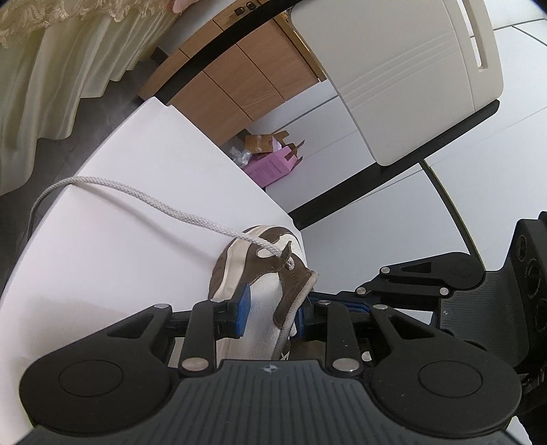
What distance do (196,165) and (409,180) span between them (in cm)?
73.4

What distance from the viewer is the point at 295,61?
2.316 ft

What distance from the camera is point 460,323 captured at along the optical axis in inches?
4.83

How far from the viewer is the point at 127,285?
154 mm

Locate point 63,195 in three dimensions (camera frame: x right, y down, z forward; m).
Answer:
(-0.139, -0.023, 0.131)

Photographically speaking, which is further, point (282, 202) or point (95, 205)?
point (282, 202)

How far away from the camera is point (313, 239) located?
0.900 meters

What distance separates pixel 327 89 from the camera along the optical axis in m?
1.213

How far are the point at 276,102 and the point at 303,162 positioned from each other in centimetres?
35.7

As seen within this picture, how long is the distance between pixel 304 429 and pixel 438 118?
45.9 cm

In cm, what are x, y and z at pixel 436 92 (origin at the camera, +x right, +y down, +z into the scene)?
(26.1, -21.4, 29.7)

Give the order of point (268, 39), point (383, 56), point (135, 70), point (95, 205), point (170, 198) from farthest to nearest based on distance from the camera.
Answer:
point (135, 70)
point (268, 39)
point (383, 56)
point (170, 198)
point (95, 205)

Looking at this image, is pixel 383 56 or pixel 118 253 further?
pixel 383 56

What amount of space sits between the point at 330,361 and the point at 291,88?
2.934 feet

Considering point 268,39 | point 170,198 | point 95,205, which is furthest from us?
point 268,39

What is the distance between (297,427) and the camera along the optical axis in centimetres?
3.8

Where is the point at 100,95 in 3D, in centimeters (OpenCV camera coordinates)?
(-40.2, -31.7, 44.8)

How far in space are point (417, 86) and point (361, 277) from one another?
21.86 inches

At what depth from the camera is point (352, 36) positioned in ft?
0.792

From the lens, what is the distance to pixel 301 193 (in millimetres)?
1047

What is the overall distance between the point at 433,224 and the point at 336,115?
2.519 ft

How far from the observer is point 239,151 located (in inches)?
41.01
